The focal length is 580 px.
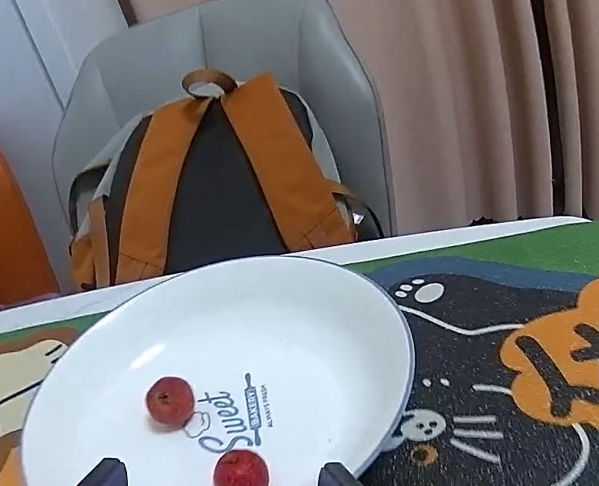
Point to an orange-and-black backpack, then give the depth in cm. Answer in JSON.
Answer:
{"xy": [211, 179], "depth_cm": 66.1}

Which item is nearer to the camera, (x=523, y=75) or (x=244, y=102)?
(x=244, y=102)

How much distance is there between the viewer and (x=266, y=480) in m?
0.243

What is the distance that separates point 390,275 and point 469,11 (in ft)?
3.812

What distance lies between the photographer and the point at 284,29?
0.716m

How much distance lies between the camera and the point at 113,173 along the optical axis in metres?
0.736

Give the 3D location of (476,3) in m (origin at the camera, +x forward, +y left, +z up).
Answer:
(1.285, -0.440, 0.592)

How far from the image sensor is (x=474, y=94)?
142.7 centimetres

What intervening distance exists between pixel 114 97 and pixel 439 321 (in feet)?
2.048

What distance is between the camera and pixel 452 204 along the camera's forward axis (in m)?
1.566

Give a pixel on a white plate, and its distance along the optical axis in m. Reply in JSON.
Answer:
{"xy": [328, 319], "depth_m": 0.320}

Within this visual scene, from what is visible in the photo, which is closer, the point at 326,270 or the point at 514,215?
the point at 326,270

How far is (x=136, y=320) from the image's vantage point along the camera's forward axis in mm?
346

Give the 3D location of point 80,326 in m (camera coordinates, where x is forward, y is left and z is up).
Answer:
(0.421, 0.169, -0.062)

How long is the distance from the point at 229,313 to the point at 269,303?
2.6 centimetres

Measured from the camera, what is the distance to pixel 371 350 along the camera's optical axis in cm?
28.6

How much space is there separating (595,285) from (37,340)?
0.405 metres

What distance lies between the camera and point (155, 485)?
0.264 metres

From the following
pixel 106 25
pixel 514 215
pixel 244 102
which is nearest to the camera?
pixel 244 102
